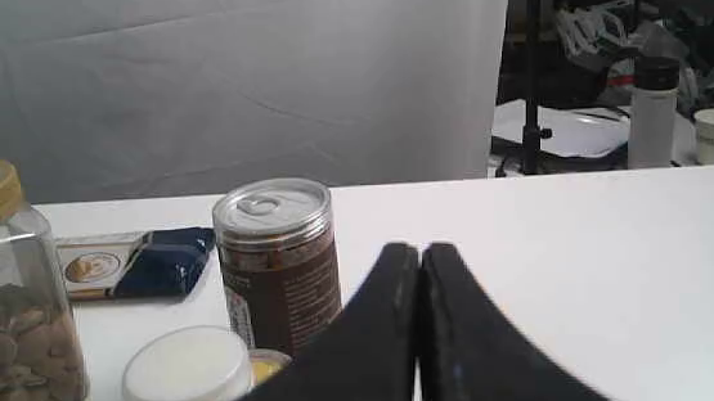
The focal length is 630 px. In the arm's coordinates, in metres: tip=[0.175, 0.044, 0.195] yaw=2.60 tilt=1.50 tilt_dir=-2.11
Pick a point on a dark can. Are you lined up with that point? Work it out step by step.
Dark can: pixel (275, 265)
Spot straight below the gripper: below the image
Gap right in the image ≈ -0.086 m
Gap up in the image ≈ 0.220 m
Image right, in the arm's axes = (cos(yaw), sin(yaw)) = (cos(2.60), sin(2.60)) = (-0.857, 0.516)
Image up, in the arm's axes = (-sin(yaw), cos(yaw)) = (-0.516, -0.857)
Move = gap right * image right + gap up * image up = -0.086 * (-0.857, 0.516) + 0.220 * (-0.516, -0.857) = (-0.040, -0.233) m
Target = tip + move = (0.175, 0.044) + (-0.040, -0.233) = (0.135, -0.189) m
Distance to move = sqrt((-0.040)^2 + (-0.233)^2) = 0.236 m
Lined up (within 0.02 m)? 0.236 >= 0.02, so no
